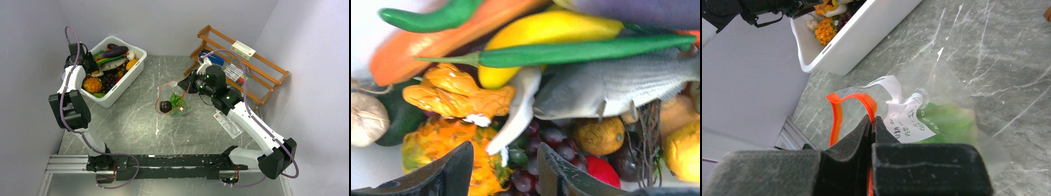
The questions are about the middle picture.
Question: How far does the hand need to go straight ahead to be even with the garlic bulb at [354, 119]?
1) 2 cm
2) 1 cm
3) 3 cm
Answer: 3

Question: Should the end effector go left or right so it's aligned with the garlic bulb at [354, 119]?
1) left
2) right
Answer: 1

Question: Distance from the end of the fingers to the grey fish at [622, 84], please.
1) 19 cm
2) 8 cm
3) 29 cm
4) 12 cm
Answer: 4

